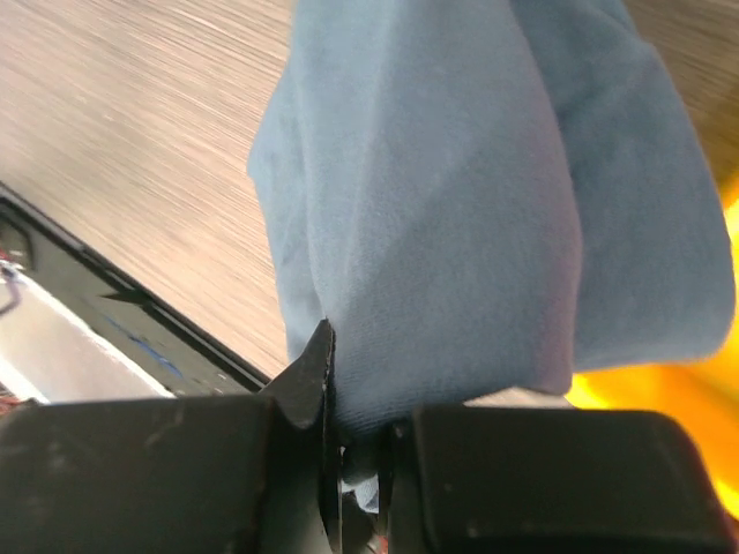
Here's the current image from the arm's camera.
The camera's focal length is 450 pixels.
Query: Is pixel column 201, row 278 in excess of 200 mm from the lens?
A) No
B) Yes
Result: B
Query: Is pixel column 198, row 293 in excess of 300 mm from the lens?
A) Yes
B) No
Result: A
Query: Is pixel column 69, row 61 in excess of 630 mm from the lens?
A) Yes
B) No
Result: B
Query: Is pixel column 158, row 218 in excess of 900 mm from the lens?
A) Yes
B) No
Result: B
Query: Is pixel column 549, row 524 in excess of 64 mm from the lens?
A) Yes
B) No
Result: B
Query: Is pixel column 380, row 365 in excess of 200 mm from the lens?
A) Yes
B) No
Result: B
